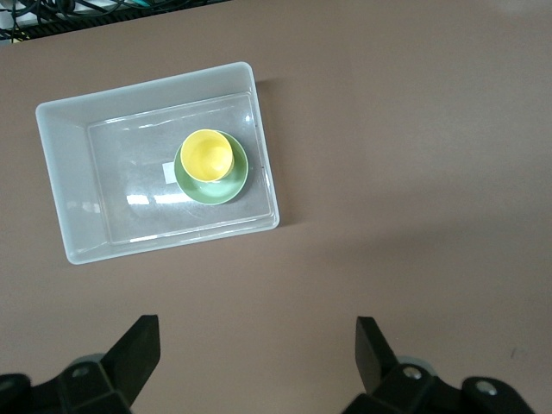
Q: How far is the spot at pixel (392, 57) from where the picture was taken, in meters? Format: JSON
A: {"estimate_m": 0.558}
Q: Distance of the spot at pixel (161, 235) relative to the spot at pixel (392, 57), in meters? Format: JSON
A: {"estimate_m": 0.498}
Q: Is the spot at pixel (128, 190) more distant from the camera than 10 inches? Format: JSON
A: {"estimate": true}
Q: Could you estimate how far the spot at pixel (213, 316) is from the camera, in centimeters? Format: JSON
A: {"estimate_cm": 58.9}
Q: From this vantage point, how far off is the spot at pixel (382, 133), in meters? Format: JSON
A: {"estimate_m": 0.565}
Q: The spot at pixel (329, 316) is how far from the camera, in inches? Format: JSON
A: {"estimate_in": 22.9}
